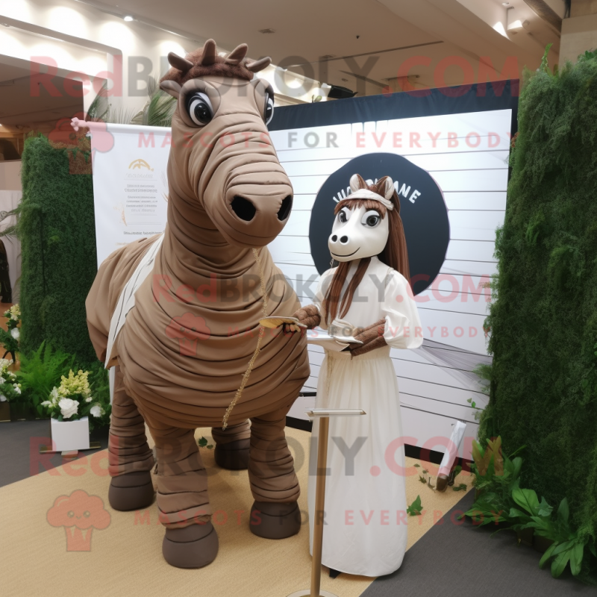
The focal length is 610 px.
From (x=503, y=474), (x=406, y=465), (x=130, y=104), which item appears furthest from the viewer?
(x=130, y=104)

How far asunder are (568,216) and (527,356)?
1.92ft

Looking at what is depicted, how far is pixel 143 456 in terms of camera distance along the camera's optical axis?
2742 millimetres

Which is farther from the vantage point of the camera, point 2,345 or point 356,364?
point 2,345

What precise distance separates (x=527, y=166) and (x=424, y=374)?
125cm

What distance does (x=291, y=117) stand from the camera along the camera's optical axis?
11.5ft

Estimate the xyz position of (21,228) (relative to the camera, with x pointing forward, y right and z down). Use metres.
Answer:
(3.99, -1.81, -0.46)

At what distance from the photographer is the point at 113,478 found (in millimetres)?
2709

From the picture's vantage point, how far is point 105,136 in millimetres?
3621

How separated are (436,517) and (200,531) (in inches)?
41.6

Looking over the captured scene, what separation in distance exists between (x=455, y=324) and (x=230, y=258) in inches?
57.5

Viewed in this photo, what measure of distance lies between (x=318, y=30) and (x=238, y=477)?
5.17m

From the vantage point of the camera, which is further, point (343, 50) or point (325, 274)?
point (343, 50)

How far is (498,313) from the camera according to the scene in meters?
2.57

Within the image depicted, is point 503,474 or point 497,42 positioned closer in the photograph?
point 503,474

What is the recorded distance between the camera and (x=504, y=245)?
8.28 feet

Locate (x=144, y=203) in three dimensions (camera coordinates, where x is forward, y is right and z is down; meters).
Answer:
(3.71, -0.94, -0.58)

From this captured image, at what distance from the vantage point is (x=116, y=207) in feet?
12.1

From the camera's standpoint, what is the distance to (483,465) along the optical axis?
264 cm

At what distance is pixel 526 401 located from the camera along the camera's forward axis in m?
2.53

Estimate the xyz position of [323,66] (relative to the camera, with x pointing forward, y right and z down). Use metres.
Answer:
(7.79, 0.32, -2.96)

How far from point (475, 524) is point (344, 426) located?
890mm

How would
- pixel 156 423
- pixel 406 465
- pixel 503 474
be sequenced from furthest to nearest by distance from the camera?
pixel 406 465, pixel 503 474, pixel 156 423
